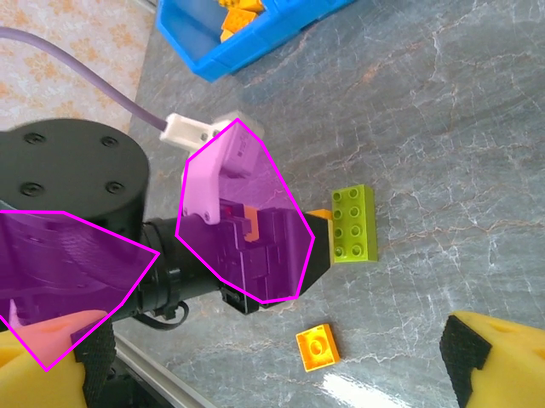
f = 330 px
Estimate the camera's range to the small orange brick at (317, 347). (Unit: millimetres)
Looks like 288 mm.
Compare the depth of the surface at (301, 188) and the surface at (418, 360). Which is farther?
My answer is the surface at (301, 188).
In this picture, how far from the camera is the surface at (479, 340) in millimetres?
76 mm from the camera.
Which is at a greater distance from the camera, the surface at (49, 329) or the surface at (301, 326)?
The surface at (301, 326), I'd say.
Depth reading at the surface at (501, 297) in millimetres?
Approximately 216 mm.
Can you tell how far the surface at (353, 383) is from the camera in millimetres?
Roughly 270 mm from the viewpoint.
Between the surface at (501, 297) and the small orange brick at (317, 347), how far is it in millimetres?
My estimate is 148 mm.
